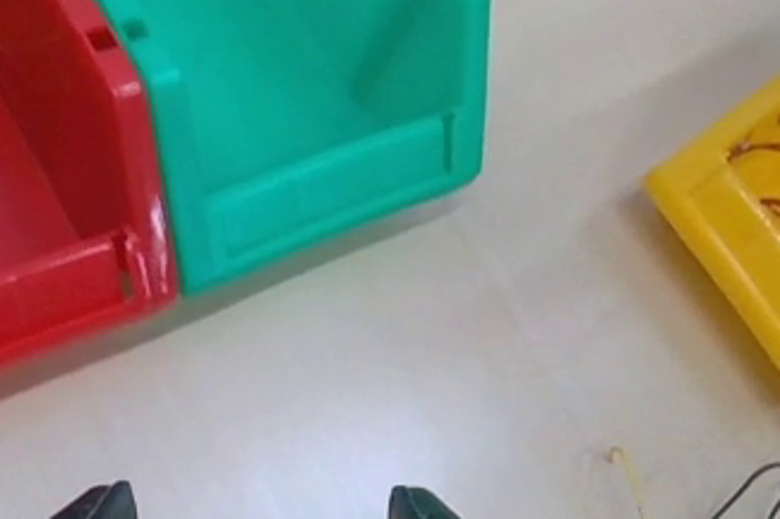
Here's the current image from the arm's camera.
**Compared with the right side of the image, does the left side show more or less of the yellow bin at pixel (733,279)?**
less

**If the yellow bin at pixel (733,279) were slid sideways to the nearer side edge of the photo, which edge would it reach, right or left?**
right

